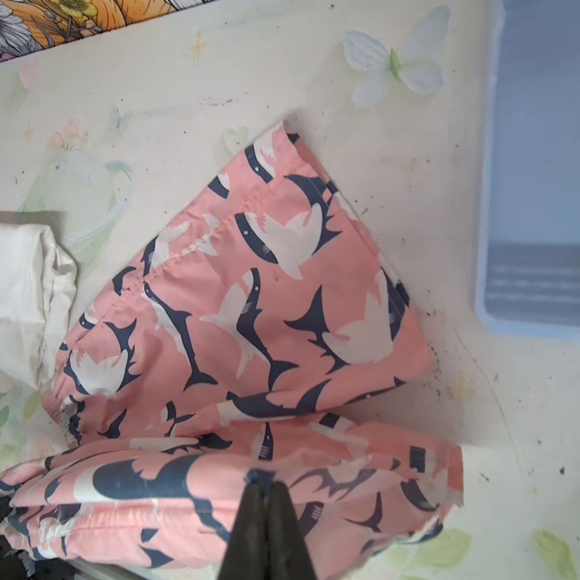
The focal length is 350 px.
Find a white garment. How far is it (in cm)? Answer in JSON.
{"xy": [8, 276], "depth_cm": 53.6}
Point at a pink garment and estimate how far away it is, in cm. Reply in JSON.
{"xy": [252, 325], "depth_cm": 41.0}
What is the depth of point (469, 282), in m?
0.33
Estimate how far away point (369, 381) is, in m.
0.35
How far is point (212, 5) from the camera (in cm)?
44.8
